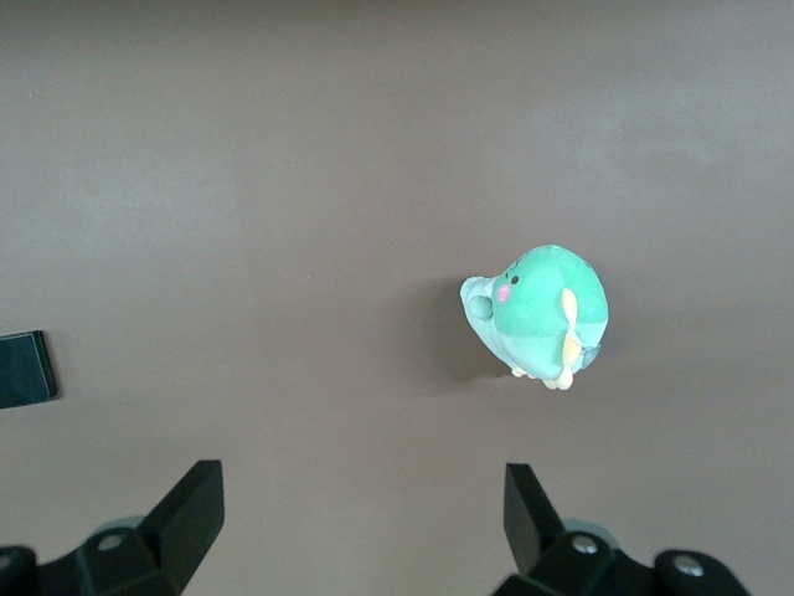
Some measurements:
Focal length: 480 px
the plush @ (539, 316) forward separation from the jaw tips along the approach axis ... 26 centimeters
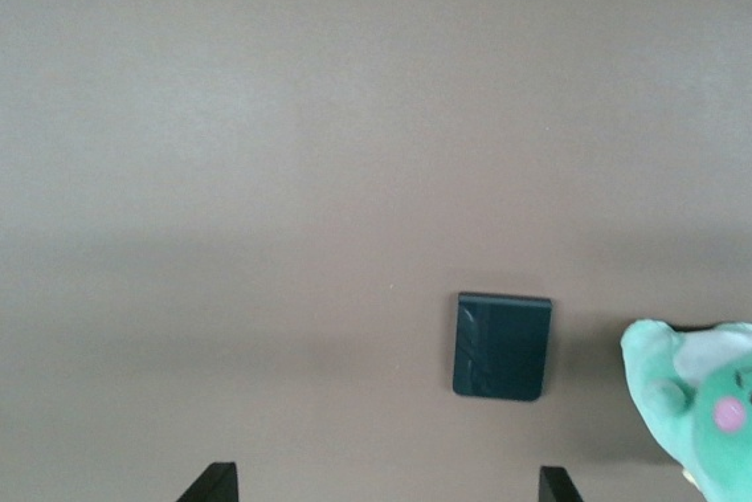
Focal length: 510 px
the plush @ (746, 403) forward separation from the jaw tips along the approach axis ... 9 centimeters
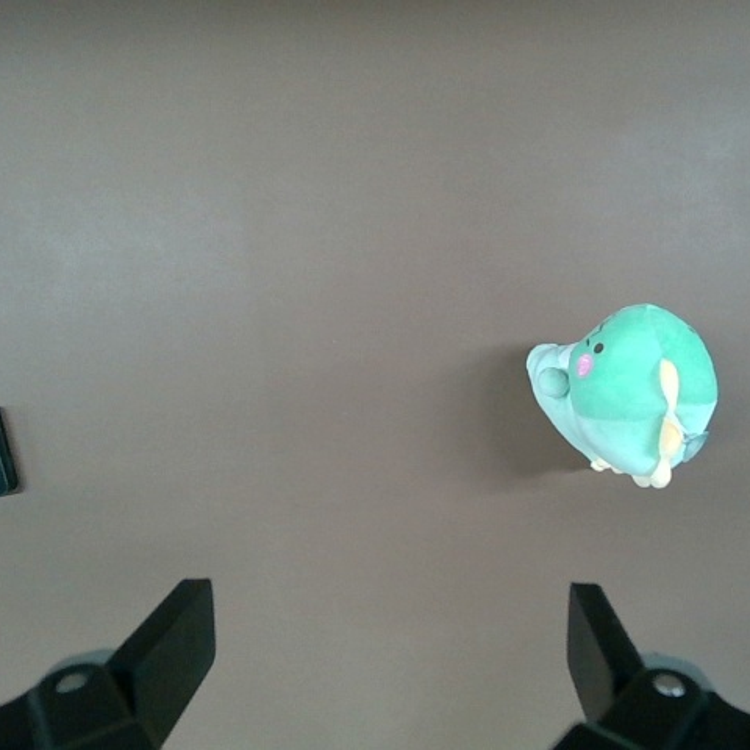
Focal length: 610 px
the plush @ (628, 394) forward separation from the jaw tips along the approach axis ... 25 centimeters
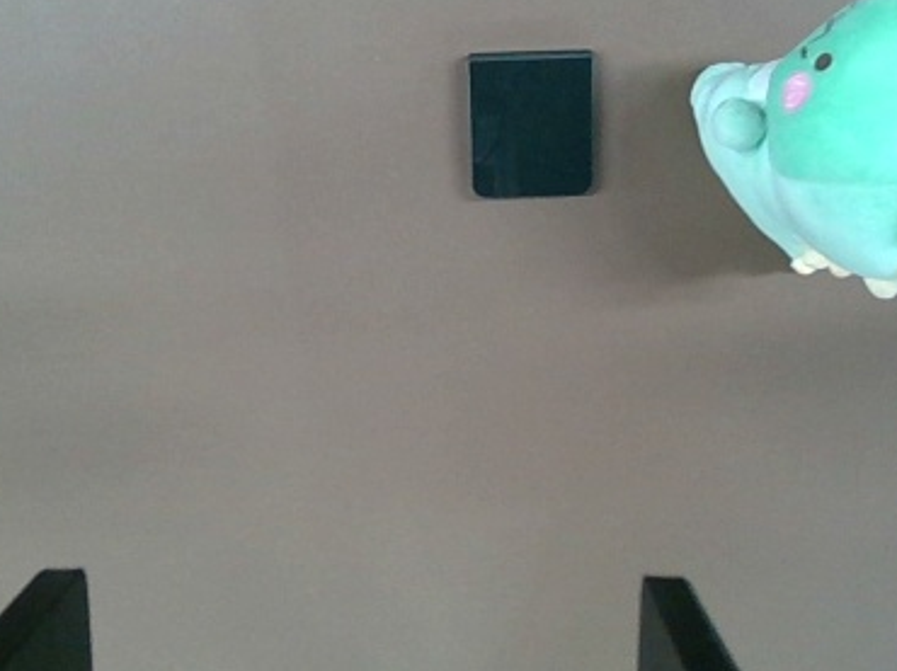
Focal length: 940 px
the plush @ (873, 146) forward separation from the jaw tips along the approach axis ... 22 centimeters
